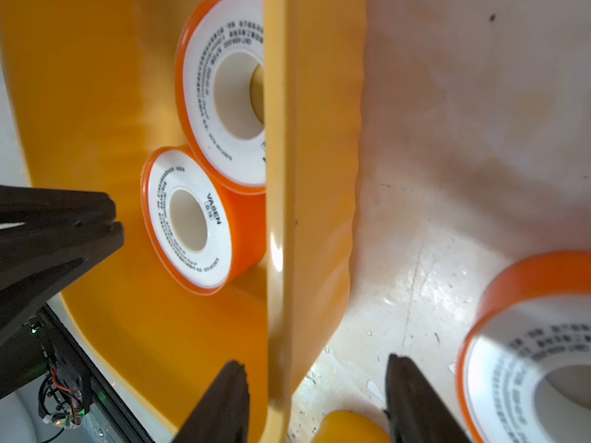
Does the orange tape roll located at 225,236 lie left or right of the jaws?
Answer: Left
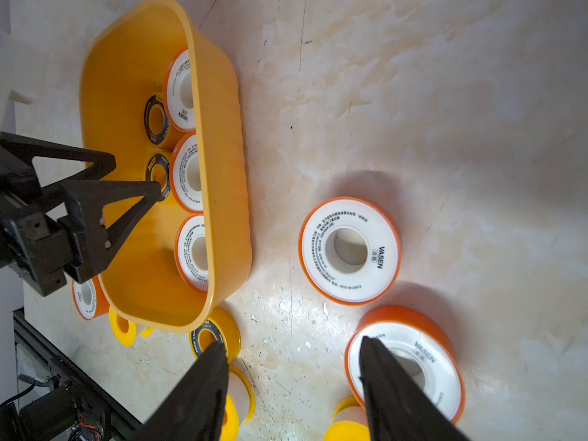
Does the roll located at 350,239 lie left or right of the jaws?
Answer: Right
